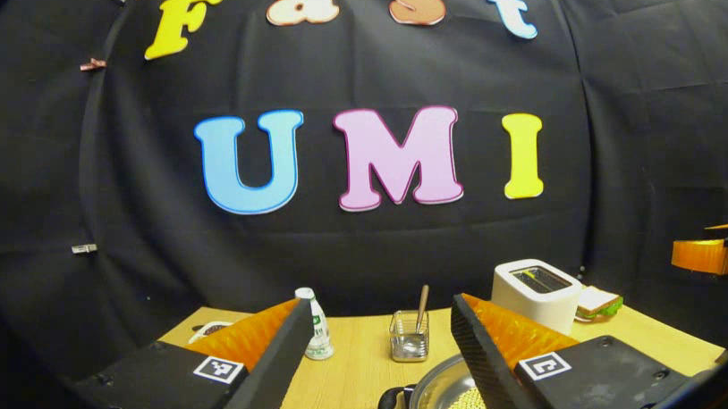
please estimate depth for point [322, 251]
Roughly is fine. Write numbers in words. eighty centimetres
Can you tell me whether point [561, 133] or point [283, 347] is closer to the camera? point [283, 347]
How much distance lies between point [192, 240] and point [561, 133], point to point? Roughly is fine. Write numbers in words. one hundred twenty-six centimetres
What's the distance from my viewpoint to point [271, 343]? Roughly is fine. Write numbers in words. ten centimetres
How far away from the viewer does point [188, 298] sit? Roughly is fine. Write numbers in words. seventy-six centimetres
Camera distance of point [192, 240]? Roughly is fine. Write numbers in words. seventy-four centimetres
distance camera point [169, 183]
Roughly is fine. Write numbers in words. seventy-one centimetres
